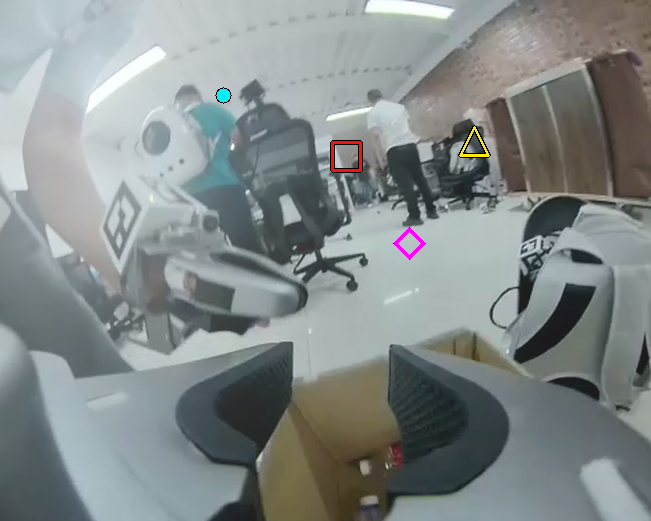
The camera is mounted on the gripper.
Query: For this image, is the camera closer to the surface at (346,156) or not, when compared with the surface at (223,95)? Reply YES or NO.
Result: NO
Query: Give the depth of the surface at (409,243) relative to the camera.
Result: 173 centimetres
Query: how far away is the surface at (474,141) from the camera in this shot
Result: 196 centimetres
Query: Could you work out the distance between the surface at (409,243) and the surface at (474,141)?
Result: 179 centimetres
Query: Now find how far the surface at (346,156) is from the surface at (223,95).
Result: 356 centimetres
